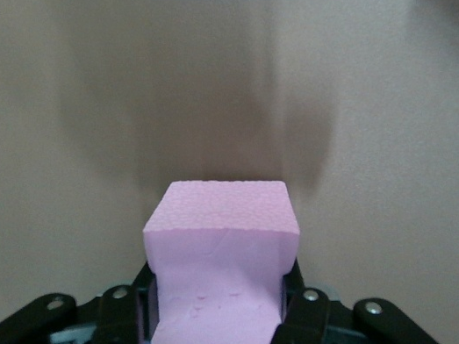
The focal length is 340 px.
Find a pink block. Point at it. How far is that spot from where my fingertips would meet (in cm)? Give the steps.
Where the fingertips would meet: at (224, 277), depth ≈ 16.4 cm
Pink block: at (220, 239), depth ≈ 12.3 cm
Ahead = object depth - fingertip depth = 12.3 - 16.4 = -4.1 cm
Right of the fingertips ≈ 0.1 cm
Down from the fingertips ≈ -2.9 cm
Distance = √(ahead² + right² + down²) = √((-4.1)² + 0.1² + (-2.9)²) = 5.0 cm
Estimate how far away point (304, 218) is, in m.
0.19
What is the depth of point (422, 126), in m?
0.17
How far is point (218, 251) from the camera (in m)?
0.12
